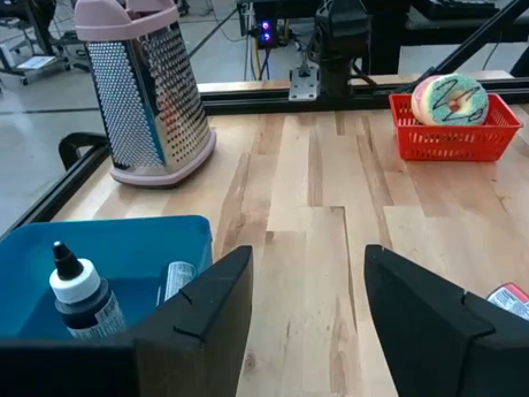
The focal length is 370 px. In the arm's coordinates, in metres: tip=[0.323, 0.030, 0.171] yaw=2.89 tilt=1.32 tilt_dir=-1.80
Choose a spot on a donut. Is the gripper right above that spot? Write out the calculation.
Donut: at (450, 100)
Going straight down, the gripper lands: below the picture
Error right in the picture ≈ 0.201 m
Error up in the picture ≈ 0.381 m
Picture right, in the arm's axes = (cos(yaw), sin(yaw)) = (cos(2.89), sin(2.89)) = (-0.969, 0.249)
Picture up, in the arm's axes = (-sin(yaw), cos(yaw)) = (-0.249, -0.969)
Move = error right × picture right + error up × picture up = 0.201 × (-0.969, 0.249) + 0.381 × (-0.249, -0.969) = (-0.290, -0.319) m
Target = tip + move = (0.323, 0.030) + (-0.290, -0.319) = (0.033, -0.289) m
Length of the move = √((-0.290)² + (-0.319)²) = 0.431 m
Lined up (within 0.02 m)? 0.431 ≥ 0.02, so no
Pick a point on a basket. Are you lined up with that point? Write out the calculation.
Basket: at (455, 138)
Going straight down, the gripper lands: below the picture
Error right in the picture ≈ 0.203 m
Error up in the picture ≈ 0.351 m
Picture right, in the arm's axes = (cos(yaw), sin(yaw)) = (cos(2.89), sin(2.89)) = (-0.969, 0.249)
Picture up, in the arm's axes = (-sin(yaw), cos(yaw)) = (-0.249, -0.969)
Move = error right × picture right + error up × picture up = 0.203 × (-0.969, 0.249) + 0.351 × (-0.249, -0.969) = (-0.284, -0.290) m
Target = tip + move = (0.323, 0.030) + (-0.284, -0.290) = (0.039, -0.260) m
Length of the move = √((-0.284)² + (-0.290)²) = 0.406 m
Lined up (within 0.02 m)? 0.406 ≥ 0.02, so no
